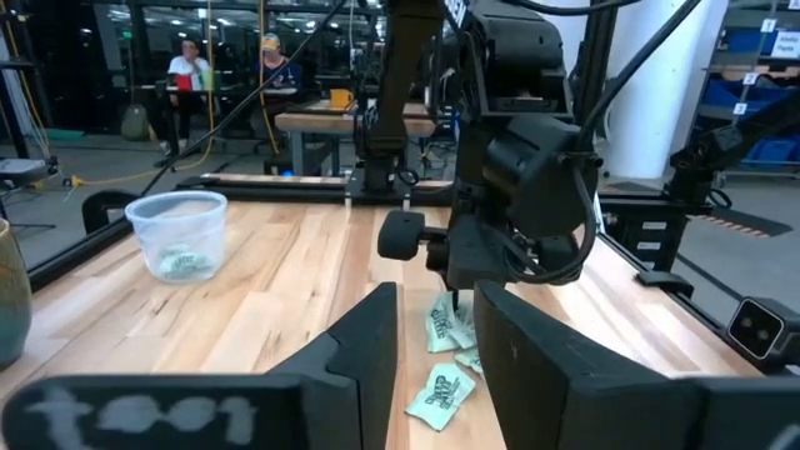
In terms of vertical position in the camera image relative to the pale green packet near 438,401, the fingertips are further up.
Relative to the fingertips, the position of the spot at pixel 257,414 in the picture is lower.
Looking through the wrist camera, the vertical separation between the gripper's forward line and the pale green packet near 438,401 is 178 mm down.
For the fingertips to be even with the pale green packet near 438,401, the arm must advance 153 mm.
